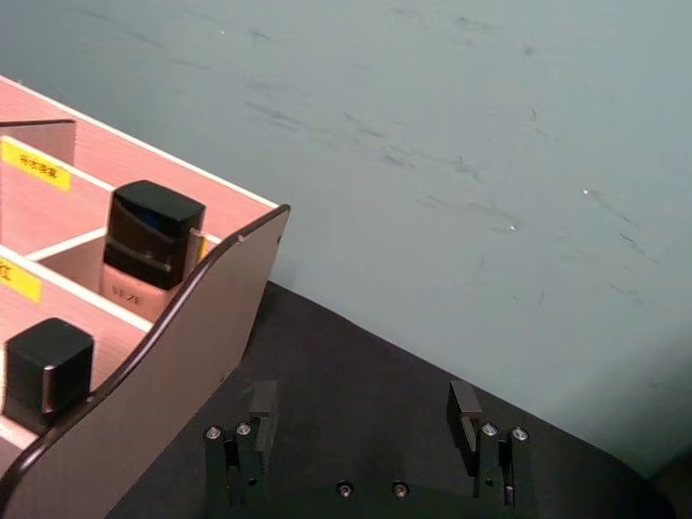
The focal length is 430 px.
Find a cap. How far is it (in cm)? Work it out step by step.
Location: (152, 218)
Edge pixels: (134, 276), (164, 187)
Size in the image = sqrt((164 - 134)**2 + (276 - 187)**2) = 94 px
Real size ~ 4.6 cm
Depth = focal length * real size / size in the image = 430 * 4.6 / 94 = 21.0 cm
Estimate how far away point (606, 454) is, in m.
0.401
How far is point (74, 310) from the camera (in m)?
0.193
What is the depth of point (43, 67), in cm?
46.5
